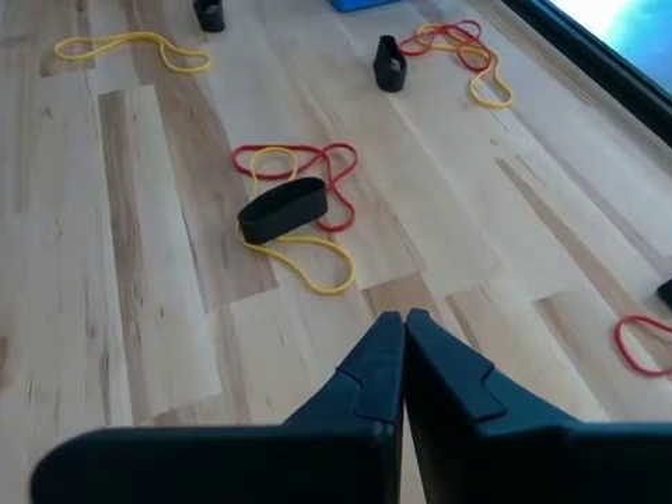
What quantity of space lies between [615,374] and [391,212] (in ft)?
0.529

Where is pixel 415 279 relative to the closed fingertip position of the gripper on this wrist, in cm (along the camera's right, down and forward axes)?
(3.1, -0.2, 16.3)

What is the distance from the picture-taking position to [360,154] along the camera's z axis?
33.5 cm

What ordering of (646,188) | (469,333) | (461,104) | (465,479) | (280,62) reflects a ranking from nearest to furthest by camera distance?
(465,479)
(469,333)
(646,188)
(461,104)
(280,62)

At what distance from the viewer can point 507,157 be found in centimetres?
33.1

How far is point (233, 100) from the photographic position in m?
0.374

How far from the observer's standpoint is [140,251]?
28.7 centimetres

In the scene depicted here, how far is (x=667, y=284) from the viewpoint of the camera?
0.253m

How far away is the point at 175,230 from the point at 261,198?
0.061 metres

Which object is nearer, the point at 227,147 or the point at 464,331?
the point at 464,331

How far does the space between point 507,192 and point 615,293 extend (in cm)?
9.6

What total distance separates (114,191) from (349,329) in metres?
0.190

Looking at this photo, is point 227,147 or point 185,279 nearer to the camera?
point 185,279

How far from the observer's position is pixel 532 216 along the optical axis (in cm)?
29.8

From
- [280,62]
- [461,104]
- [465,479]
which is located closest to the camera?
[465,479]

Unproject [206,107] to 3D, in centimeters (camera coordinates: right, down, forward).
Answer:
(-10.3, -11.6, 36.9)

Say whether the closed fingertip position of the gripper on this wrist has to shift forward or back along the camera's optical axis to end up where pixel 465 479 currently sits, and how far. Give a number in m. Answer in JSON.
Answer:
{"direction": "back", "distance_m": 0.048}

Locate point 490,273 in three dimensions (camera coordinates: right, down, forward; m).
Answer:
(0.095, 0.013, 0.273)

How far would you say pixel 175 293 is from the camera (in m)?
0.269

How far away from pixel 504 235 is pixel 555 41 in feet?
0.818

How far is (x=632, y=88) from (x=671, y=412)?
0.266 meters

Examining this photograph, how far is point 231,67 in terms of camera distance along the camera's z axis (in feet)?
1.313

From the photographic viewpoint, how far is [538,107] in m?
0.366

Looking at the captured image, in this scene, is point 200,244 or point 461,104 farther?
point 461,104

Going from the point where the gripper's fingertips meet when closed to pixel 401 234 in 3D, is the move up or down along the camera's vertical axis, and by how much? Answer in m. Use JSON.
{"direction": "up", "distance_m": 0.030}

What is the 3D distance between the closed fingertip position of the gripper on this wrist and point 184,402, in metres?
0.165

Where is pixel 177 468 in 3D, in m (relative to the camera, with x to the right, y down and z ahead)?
(-0.012, 0.016, 0.035)
